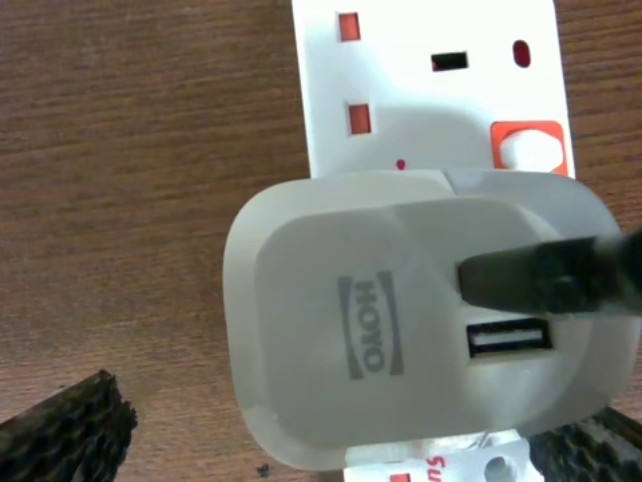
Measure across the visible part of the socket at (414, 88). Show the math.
Actual size ≈ 6.9 cm
Endpoints: (301, 89), (565, 87)
Size in the image = √((565 - 301)² + (89 - 87)²) = 264 px
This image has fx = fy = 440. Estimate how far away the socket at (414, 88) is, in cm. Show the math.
Depth = focal length × actual size / size in the image = 440 × 6.9 / 264 = 11.5 cm
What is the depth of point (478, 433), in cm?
7.0
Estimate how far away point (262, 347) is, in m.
0.072
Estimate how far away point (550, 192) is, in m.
0.078
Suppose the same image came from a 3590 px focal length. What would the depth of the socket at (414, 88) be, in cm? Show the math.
Depth = focal length × actual size / size in the image = 3590 × 6.9 / 264 = 93.8 cm
